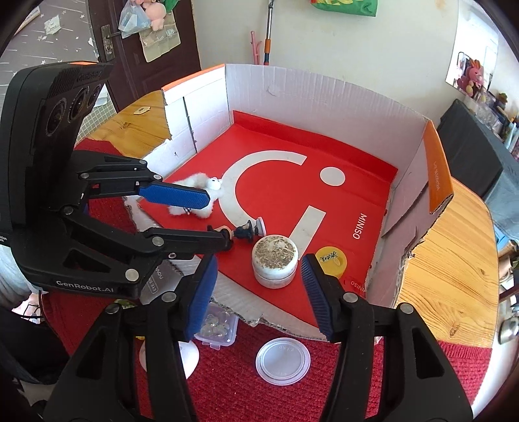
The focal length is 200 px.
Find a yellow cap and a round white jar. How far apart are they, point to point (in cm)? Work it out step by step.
Yellow cap: pixel (331, 260), depth: about 15.5 cm
Round white jar: pixel (275, 261), depth: about 13.9 cm
Difference in the image plane: about 4.9 cm
Depth difference = 15.5 - 13.9 = 1.6 cm
Straight-line distance = sqrt(difference in the image plane^2 + depth difference^2) = sqrt(4.9^2 + 1.6^2) = 5.2 cm
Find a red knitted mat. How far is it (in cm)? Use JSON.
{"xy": [323, 366], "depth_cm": 11.7}
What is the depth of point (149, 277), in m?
0.088
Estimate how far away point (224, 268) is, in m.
0.171
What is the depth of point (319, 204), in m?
0.212
